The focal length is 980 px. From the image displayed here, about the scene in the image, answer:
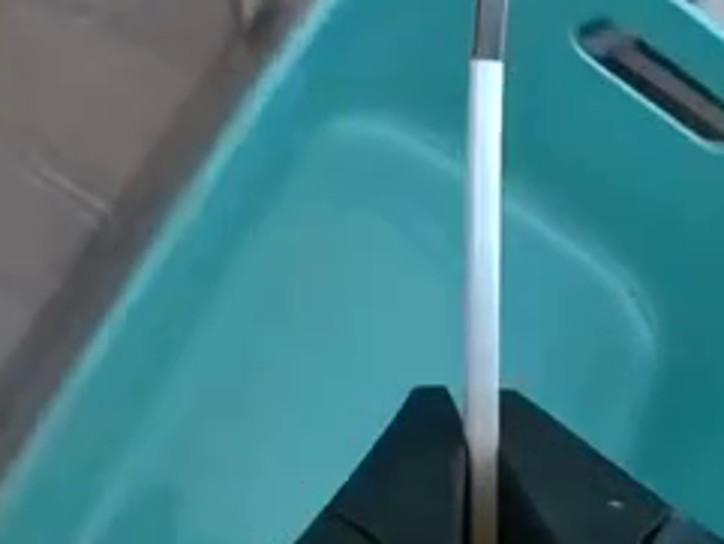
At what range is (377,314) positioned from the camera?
24.5 centimetres

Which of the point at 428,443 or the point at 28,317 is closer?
the point at 428,443

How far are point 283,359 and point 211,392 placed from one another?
19mm

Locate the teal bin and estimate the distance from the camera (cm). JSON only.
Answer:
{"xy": [340, 317], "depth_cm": 24.1}

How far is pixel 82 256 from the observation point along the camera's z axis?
22.3 cm

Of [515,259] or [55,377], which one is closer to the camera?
[55,377]

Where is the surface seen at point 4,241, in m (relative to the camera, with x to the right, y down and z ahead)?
(-0.079, -0.007, 0.218)

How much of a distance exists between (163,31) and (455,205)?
0.09 meters

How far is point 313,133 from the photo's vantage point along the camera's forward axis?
0.805 ft

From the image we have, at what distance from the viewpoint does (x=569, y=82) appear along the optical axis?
0.757 feet

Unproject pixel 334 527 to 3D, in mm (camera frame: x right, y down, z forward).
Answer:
(-2, 19, 72)

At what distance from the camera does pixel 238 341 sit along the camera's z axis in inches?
9.10

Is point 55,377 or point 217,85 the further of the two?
point 217,85

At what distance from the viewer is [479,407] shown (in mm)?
95

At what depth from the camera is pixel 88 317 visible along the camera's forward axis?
0.22 m

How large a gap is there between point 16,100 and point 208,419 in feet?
0.28

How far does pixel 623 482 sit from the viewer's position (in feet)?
0.27

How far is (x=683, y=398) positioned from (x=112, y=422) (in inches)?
5.77

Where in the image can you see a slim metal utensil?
(479, 163)
